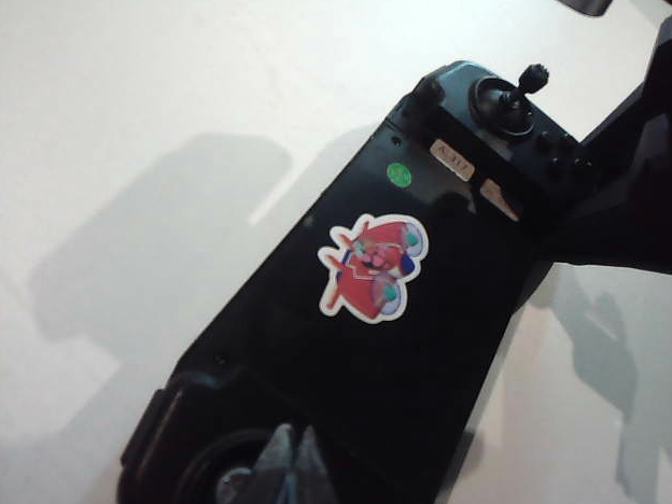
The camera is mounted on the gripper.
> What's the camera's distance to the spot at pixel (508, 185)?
0.195m.
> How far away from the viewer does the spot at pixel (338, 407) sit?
0.136m.
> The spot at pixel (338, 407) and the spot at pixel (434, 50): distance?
0.202m.
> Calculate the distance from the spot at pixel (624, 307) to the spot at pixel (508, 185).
0.108m.
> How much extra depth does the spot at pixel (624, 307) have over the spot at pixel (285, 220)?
0.062m.
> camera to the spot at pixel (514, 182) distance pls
0.194m.
